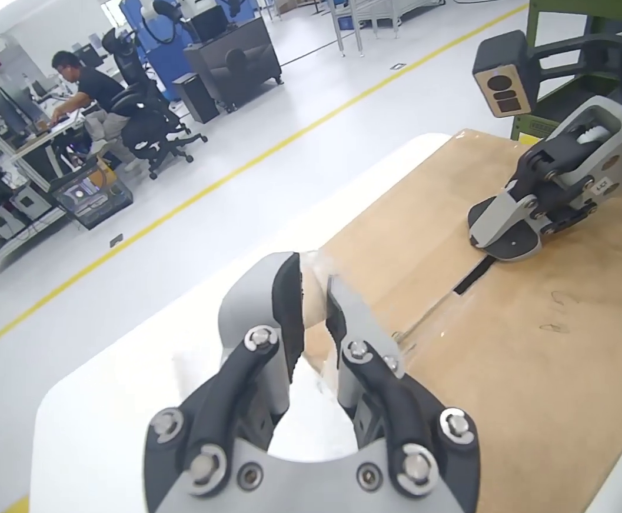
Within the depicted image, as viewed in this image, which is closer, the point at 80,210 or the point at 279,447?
the point at 279,447

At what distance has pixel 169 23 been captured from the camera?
122.51 inches

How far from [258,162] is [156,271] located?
3.768 ft

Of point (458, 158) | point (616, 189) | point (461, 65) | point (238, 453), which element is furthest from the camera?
point (461, 65)

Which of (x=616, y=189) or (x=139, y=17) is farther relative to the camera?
(x=139, y=17)

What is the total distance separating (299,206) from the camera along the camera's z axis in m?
1.735

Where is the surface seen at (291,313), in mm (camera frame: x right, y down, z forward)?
(-8, 22, 110)

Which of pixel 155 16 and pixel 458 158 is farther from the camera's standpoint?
pixel 155 16

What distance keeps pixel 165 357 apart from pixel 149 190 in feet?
8.645

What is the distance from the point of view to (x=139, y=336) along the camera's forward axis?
512mm

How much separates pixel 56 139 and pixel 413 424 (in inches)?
134.40

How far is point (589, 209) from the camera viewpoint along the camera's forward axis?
195mm

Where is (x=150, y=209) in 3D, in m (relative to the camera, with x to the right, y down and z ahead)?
(-1.339, -0.392, 2.362)

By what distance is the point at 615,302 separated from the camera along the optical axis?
16.7 cm

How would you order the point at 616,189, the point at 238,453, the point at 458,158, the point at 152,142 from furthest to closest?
the point at 152,142 > the point at 458,158 > the point at 616,189 > the point at 238,453

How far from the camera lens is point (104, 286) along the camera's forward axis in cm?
183.5

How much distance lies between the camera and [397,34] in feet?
10.889

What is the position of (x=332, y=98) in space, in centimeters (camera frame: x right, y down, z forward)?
(19.6, -145.7, 268.0)

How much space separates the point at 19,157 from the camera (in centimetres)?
218.6

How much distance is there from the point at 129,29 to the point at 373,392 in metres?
3.792

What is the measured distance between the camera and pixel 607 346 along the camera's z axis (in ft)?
0.505

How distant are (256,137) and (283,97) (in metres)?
0.832

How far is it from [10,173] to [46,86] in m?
2.152
